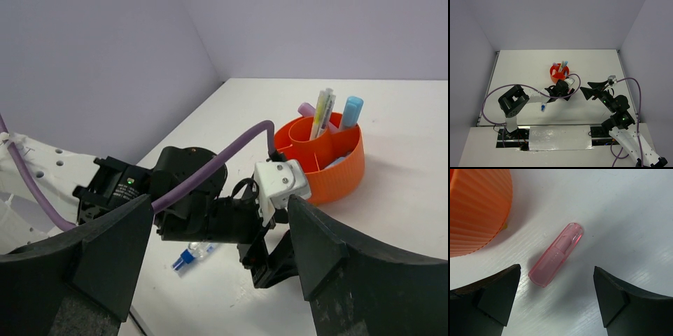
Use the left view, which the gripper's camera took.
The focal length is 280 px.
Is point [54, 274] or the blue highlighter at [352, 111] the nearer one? point [54, 274]
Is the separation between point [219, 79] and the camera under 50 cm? No
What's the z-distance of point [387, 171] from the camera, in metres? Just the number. 0.453
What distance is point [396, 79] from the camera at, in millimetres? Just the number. 612
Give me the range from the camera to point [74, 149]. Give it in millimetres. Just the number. 761
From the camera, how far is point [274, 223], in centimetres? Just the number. 30.6
